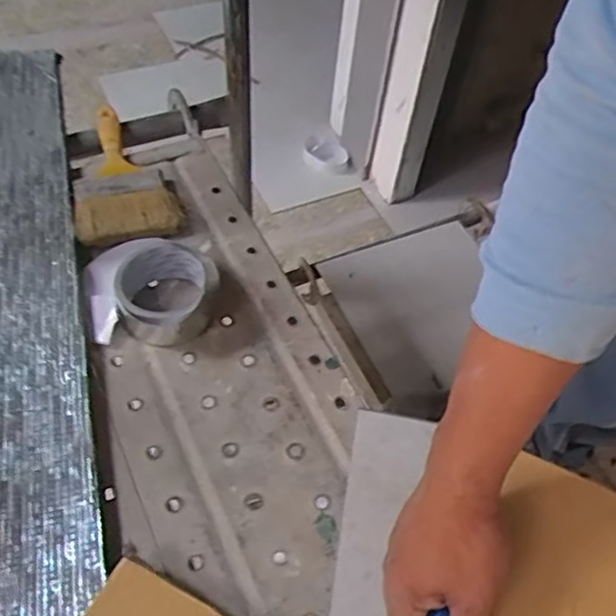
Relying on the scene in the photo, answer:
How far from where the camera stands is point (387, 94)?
1.721 meters

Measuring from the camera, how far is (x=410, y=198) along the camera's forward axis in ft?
6.234

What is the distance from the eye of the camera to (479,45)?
5.776 feet

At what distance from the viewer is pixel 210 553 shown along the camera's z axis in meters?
0.493

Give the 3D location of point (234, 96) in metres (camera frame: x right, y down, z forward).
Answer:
(-0.090, -0.259, 0.792)

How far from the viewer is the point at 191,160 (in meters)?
0.733

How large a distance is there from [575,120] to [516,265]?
0.257 feet

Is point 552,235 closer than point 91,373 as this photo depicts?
Yes

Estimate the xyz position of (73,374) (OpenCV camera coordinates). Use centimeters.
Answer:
(-20.0, 5.6, 55.1)

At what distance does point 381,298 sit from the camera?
1.092 m

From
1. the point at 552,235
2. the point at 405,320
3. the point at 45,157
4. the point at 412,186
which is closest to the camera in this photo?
the point at 552,235

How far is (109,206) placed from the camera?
2.134ft

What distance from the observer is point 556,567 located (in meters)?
0.459

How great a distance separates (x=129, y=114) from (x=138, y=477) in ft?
5.647

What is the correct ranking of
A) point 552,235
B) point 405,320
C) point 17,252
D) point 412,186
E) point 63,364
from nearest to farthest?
point 552,235 → point 63,364 → point 17,252 → point 405,320 → point 412,186

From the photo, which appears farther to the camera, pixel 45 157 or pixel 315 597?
pixel 45 157

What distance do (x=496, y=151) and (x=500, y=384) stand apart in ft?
5.854

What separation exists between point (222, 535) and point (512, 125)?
1947 mm

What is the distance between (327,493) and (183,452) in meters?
0.124

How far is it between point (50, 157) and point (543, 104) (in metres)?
0.532

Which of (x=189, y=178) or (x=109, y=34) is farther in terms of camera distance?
(x=109, y=34)

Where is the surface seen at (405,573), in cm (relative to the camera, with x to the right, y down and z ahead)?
(6.2, 16.8, 40.9)

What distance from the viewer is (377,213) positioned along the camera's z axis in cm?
184.4
